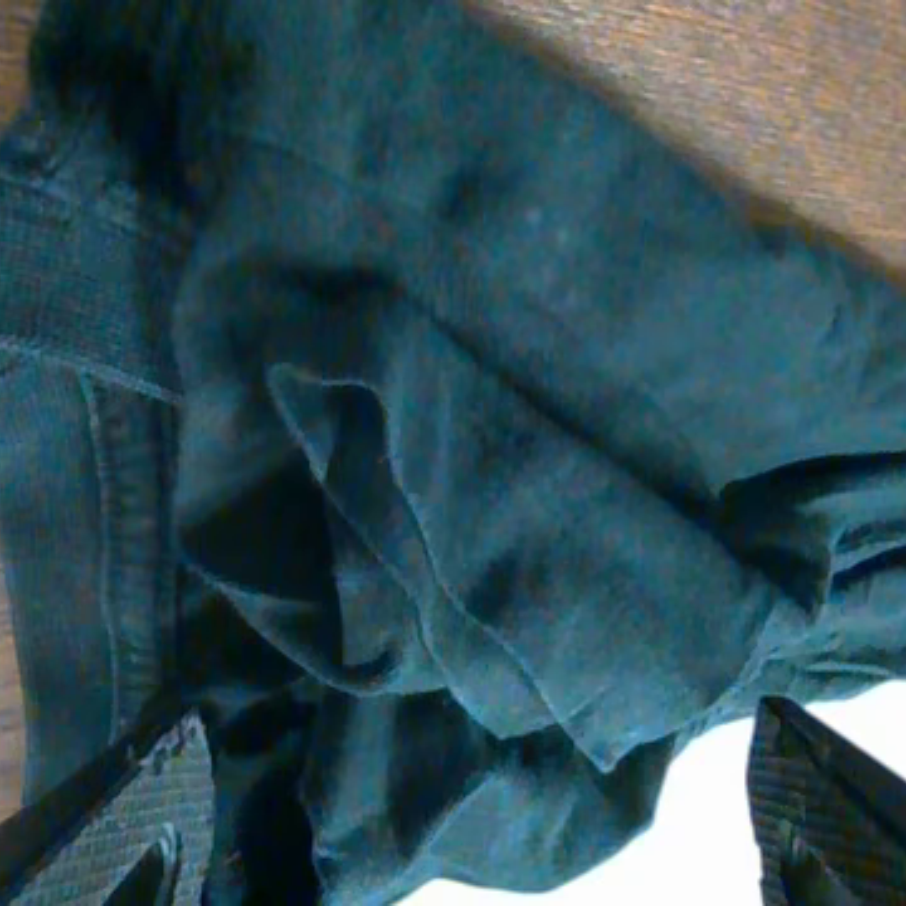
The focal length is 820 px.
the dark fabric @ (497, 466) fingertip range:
48 millimeters.
